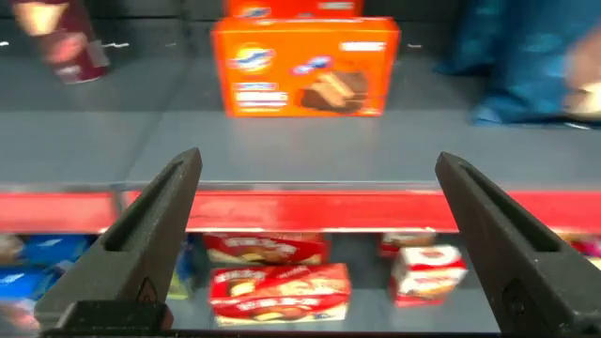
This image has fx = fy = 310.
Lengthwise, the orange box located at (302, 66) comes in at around 18.1 centimeters.
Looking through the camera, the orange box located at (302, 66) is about 32.1 centimeters away.
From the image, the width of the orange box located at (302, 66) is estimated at 10.2 centimeters.
